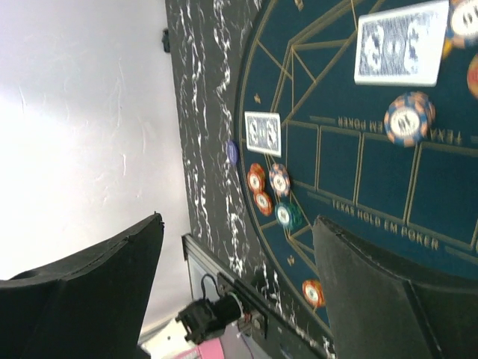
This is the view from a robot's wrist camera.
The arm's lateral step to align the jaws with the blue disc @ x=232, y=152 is 1.2 cm to the left.
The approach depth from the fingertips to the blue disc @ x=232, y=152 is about 32.6 cm.
